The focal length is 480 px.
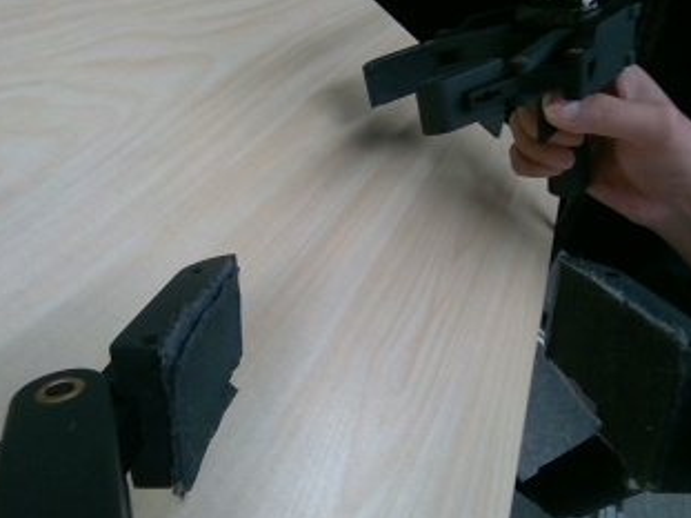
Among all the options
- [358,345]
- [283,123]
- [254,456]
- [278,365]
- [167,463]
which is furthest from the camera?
[283,123]

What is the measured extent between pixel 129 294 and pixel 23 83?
0.311 feet

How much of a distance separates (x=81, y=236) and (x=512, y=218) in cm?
26.6

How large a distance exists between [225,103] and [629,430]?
0.219 m

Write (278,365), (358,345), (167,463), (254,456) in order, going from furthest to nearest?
(358,345) > (278,365) > (254,456) > (167,463)

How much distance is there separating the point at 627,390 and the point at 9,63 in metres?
0.225

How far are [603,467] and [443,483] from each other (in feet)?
0.965

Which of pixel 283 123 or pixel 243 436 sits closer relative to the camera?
pixel 243 436

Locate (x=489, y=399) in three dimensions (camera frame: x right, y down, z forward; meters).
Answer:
(0.069, 0.067, 0.228)

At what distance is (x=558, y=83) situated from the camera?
0.689ft

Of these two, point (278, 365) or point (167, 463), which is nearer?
point (167, 463)

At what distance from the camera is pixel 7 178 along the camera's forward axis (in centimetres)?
16.1

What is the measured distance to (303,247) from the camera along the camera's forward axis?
21.6cm

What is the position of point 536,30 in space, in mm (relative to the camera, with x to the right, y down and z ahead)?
(100, -119, 248)

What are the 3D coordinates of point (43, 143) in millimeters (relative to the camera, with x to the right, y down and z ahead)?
(-109, -42, 175)

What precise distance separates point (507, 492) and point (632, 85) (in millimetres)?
216

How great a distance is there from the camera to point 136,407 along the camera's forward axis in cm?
6.8

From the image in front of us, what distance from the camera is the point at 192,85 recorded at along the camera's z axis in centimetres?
23.2

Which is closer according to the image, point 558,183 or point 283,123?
point 283,123

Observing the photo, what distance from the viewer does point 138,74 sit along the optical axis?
217mm

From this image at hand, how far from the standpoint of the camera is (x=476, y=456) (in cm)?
20.5

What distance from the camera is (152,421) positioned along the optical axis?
0.227 feet

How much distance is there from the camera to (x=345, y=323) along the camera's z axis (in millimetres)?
206
